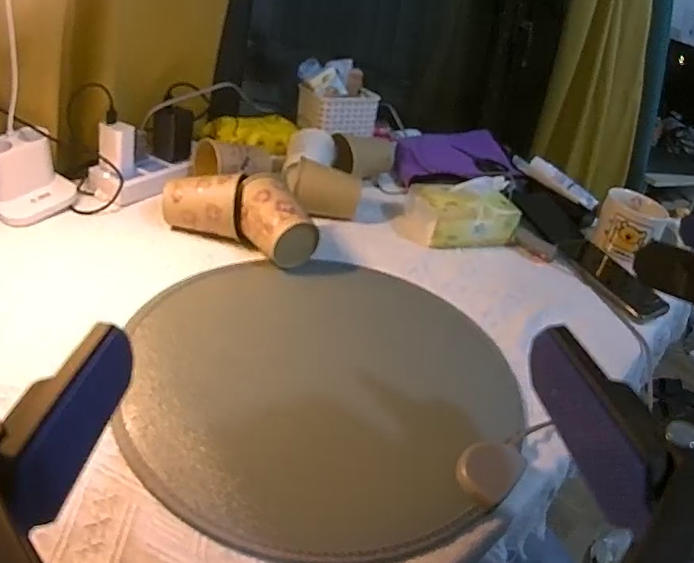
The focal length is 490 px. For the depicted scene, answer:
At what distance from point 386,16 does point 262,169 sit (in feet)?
2.107

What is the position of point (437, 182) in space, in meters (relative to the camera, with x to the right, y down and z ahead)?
(0.135, -0.143, 0.697)

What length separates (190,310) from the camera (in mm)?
403

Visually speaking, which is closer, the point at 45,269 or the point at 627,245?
the point at 45,269

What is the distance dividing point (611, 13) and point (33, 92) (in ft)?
4.260

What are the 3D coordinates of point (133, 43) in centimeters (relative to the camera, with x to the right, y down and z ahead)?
(-26.0, -28.1, 49.6)

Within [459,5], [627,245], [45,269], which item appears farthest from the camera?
[459,5]

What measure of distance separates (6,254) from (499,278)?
0.530 metres

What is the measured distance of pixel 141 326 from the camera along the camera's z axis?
1.213ft

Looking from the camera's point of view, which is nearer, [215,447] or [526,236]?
[215,447]

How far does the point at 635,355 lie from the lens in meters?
0.456

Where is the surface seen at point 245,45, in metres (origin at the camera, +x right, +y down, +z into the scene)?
(-0.152, -0.348, 0.649)

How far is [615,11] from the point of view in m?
0.997

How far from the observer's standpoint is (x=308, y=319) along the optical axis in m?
0.422

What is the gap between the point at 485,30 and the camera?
1.179 m

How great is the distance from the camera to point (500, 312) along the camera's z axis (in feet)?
1.593

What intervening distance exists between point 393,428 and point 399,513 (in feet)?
0.234

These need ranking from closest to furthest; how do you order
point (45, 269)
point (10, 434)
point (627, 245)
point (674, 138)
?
point (10, 434) → point (45, 269) → point (627, 245) → point (674, 138)

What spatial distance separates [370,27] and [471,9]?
369 millimetres

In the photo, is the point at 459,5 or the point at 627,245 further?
the point at 459,5

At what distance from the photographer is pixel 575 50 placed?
1.069 meters

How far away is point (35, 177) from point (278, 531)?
472mm

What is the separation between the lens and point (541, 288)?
1.762ft
